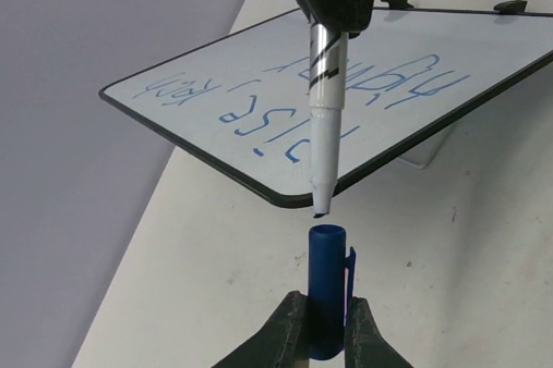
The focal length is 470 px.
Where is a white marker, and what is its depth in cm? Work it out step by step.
Pixel: (326, 40)
Edge pixels: (320, 216), (329, 31)
Size in pixels = √((329 − 320)² + (216 − 31)²) = 185 px
Actual size ≈ 4.9 cm
Distance = focal length × actual size ÷ size in pixels = 470 × 4.9 ÷ 185 = 12.4 cm
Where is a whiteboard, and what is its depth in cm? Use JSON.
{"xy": [220, 99], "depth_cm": 39.8}
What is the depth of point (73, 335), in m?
0.67
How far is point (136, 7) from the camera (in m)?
0.68
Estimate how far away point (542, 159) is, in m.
0.37
